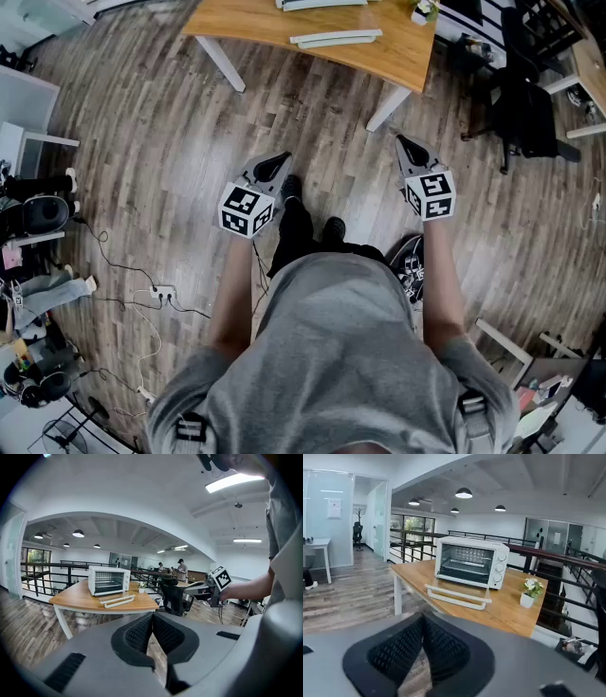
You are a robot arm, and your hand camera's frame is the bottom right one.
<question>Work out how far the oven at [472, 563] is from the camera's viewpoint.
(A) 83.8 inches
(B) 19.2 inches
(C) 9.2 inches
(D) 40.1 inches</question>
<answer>(D)</answer>
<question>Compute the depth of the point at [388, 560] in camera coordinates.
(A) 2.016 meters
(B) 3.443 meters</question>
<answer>(B)</answer>
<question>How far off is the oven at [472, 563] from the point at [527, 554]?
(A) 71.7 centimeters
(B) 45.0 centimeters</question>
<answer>(A)</answer>
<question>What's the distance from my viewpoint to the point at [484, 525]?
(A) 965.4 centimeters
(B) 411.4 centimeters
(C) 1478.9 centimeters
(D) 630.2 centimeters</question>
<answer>(D)</answer>
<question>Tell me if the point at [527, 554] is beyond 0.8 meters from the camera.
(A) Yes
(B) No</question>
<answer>(A)</answer>
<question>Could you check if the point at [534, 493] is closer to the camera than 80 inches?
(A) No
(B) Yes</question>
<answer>(A)</answer>
